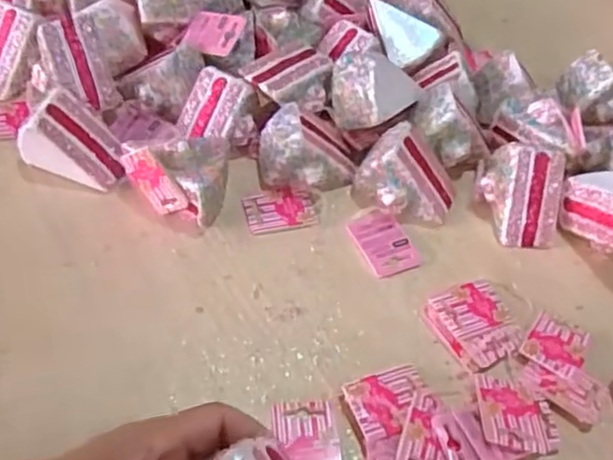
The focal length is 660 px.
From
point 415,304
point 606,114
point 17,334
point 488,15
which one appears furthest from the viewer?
point 488,15

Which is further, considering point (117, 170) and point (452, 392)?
point (117, 170)

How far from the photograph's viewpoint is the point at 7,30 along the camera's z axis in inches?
26.05

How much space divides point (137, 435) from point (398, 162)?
1.176 ft

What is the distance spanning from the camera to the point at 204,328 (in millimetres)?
527

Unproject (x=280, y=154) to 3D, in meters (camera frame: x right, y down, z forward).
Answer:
(-0.023, -0.068, 0.593)

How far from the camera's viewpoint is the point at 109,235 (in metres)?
0.574

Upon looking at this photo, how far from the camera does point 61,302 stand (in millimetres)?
528

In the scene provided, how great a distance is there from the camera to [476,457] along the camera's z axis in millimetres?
460

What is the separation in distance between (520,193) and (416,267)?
0.394 feet

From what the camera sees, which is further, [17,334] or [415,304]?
[415,304]

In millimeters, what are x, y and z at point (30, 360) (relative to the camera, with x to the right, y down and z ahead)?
(-206, 97, 493)

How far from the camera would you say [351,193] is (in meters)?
0.639

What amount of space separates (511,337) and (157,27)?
18.10 inches

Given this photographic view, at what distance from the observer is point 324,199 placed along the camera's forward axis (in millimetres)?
616

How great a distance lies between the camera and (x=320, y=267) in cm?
57.4

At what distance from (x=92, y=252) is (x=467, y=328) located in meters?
0.317

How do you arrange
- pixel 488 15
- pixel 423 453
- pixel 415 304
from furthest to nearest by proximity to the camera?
pixel 488 15
pixel 415 304
pixel 423 453

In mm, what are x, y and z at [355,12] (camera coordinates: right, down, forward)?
(53, -235, 716)

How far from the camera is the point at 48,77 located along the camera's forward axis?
61.3 cm

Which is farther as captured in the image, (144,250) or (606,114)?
(606,114)

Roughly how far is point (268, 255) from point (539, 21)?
0.548 metres

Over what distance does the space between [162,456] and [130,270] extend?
0.910ft
